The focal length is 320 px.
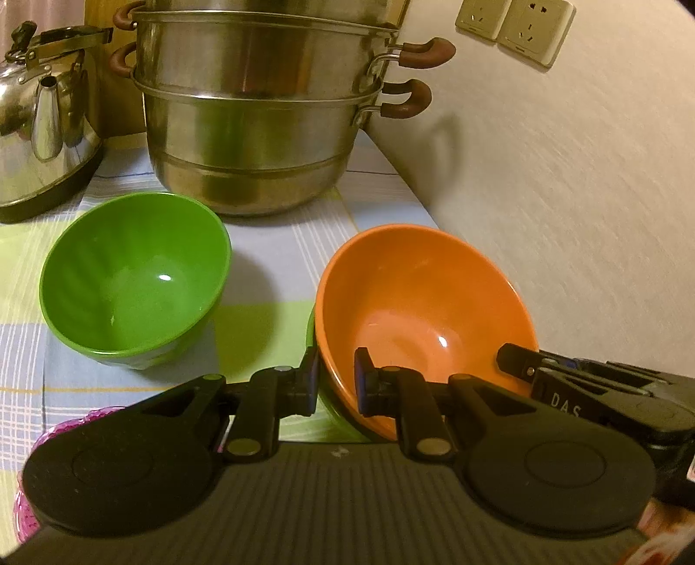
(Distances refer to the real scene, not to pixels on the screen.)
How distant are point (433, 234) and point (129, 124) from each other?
507mm

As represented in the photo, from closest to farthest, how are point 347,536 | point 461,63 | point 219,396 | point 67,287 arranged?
point 347,536, point 219,396, point 67,287, point 461,63

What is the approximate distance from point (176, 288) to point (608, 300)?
15.42 inches

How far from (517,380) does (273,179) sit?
274mm

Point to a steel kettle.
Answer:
[42,130]

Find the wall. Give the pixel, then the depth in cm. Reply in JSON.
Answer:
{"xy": [564, 217], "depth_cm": 26.0}

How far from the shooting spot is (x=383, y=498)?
46 millimetres

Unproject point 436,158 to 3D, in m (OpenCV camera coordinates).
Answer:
(0.141, -0.168, 0.429)

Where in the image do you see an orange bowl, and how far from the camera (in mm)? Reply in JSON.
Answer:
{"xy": [421, 304], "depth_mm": 242}

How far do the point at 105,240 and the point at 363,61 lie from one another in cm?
28.0

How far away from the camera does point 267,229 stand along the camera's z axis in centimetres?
35.2

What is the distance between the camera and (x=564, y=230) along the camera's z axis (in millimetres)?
261

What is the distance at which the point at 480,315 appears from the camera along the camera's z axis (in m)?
0.222

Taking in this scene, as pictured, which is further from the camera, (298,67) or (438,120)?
(438,120)

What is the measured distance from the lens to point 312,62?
8.88 inches

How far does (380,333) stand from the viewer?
0.235m

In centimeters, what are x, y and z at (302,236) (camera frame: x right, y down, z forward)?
(-4.0, -4.3, 35.7)

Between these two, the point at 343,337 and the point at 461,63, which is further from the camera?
the point at 461,63

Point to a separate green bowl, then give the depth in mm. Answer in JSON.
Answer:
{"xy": [134, 277], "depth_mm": 251}

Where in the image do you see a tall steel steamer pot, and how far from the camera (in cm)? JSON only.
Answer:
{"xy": [252, 130], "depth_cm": 25.8}

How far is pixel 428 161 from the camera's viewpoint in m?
0.447

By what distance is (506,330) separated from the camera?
20.6cm
